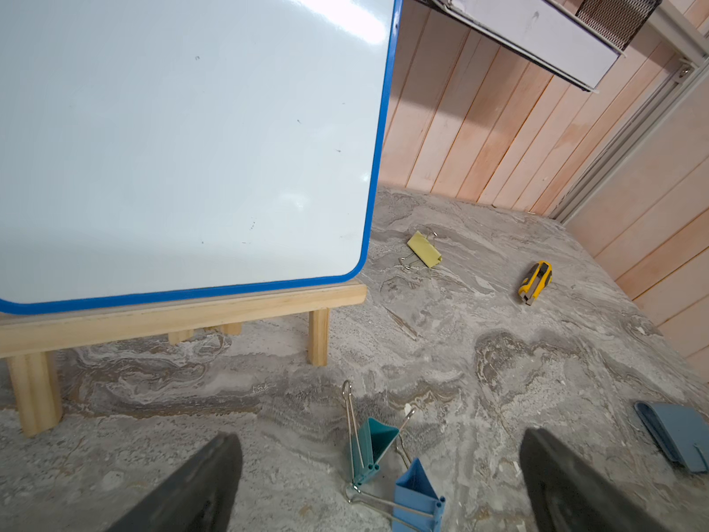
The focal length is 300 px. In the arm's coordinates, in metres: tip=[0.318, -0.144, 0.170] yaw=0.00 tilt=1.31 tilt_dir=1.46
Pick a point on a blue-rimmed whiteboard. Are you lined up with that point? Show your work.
Blue-rimmed whiteboard: at (174, 130)
Going straight down, the gripper lands at: (297, 529)
Offset right in the image ≈ -0.112 m
Offset up in the image ≈ 0.118 m
Image right, in the arm's axes = (cos(yaw), sin(yaw)) = (cos(0.00), sin(0.00)) = (1.000, 0.000)
Image up, in the arm's axes = (-sin(yaw), cos(yaw)) = (0.000, 1.000)
Move = offset right × image right + offset up × image up = -0.112 × (1.000, 0.000) + 0.118 × (0.000, 1.000) = (-0.112, 0.118) m
Target = tip + move = (0.318, -0.144) + (-0.112, 0.118) = (0.206, -0.026) m
Length of the move = √((-0.112)² + 0.118²) = 0.163 m
Lined up (within 0.02 m)? 0.163 ≥ 0.02, so no
